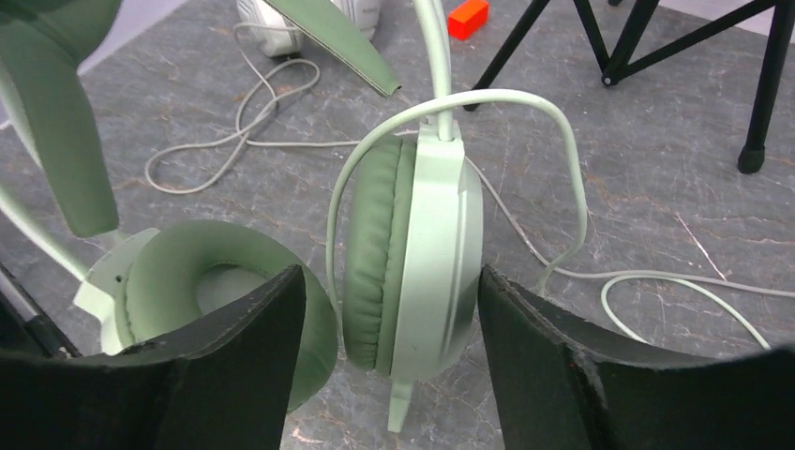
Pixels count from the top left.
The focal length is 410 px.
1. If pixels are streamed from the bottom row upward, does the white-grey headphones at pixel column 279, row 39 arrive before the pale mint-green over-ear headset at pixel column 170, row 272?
No.
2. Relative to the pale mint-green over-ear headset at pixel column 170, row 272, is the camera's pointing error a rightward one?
Yes.
